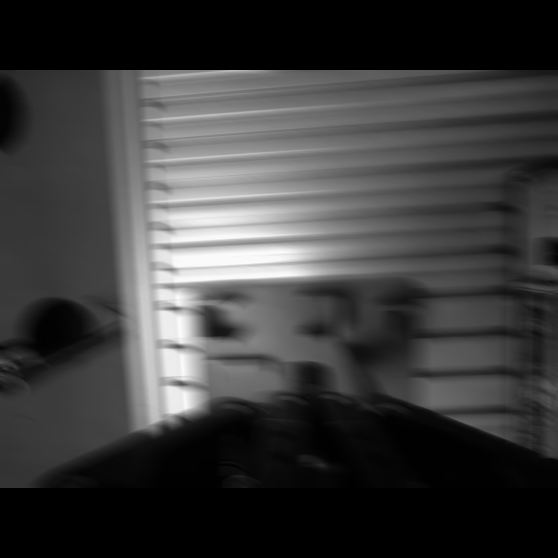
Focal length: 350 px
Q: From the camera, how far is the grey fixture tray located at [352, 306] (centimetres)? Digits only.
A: 32.9
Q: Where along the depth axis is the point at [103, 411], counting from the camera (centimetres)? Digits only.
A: 119.1
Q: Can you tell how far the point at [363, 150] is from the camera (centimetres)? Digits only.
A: 32.1
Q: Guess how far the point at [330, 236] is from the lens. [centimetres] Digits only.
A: 33.1
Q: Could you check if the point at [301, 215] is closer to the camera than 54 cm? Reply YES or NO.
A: YES
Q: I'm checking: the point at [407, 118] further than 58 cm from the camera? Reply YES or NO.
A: NO
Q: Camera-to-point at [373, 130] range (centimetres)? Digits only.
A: 31.9
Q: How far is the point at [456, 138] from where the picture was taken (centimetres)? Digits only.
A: 31.5
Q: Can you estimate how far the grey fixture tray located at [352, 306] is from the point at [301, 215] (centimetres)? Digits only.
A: 10.0
